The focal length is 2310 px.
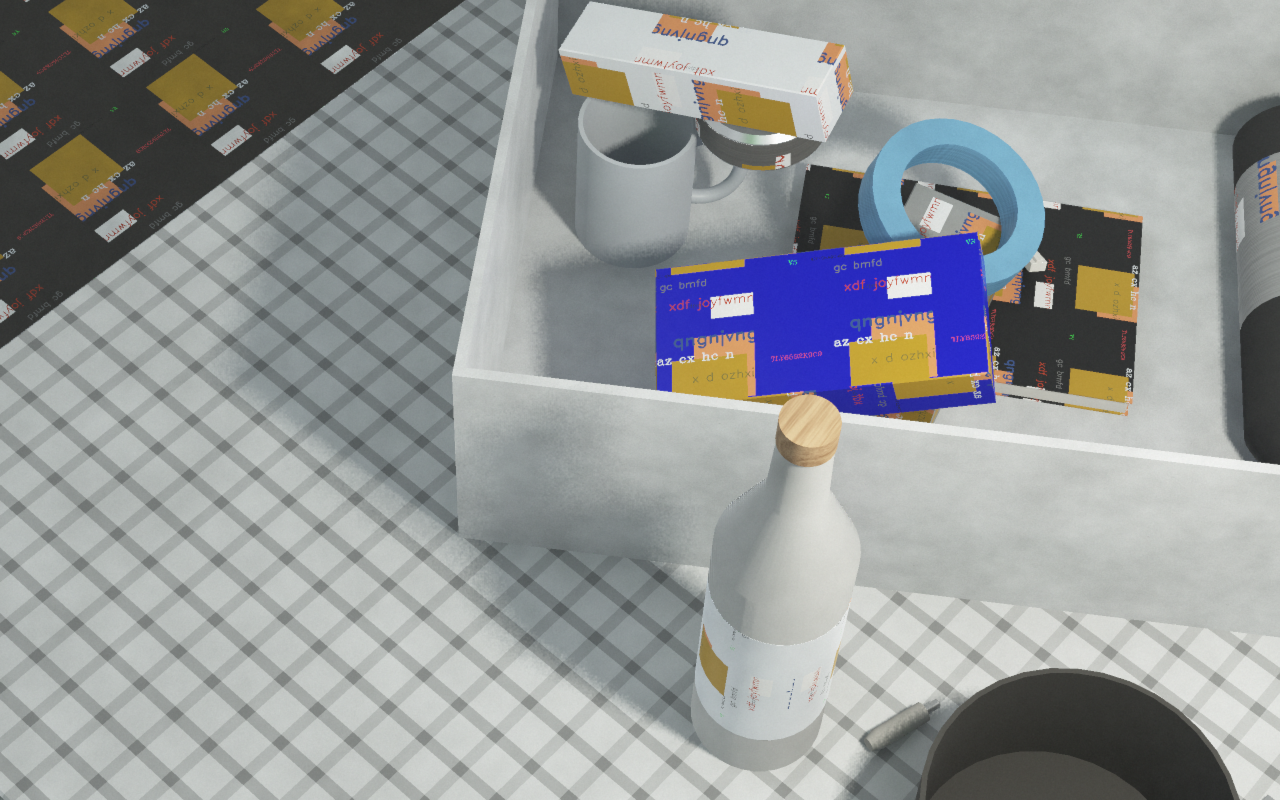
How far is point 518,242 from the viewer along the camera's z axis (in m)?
1.485

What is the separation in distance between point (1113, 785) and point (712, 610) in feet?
0.907

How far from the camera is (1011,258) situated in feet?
4.526

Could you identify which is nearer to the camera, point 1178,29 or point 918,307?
point 918,307

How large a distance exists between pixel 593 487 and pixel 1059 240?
391mm

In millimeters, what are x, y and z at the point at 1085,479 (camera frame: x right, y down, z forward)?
(244, 44, 1264)

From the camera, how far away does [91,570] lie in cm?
136.8

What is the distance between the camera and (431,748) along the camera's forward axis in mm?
1313

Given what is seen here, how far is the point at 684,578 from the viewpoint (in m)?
1.383

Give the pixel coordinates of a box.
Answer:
(708,70)

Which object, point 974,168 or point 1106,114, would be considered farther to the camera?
point 1106,114

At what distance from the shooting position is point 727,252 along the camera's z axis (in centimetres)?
152.1

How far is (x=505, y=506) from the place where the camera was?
1357 millimetres

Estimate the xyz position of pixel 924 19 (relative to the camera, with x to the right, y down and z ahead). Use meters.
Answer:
(0.190, -0.254, 1.541)

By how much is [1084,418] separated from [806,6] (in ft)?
1.097

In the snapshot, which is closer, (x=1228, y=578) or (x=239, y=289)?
(x=1228, y=578)

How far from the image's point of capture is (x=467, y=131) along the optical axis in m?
1.575

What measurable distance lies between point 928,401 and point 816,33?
35.8 cm
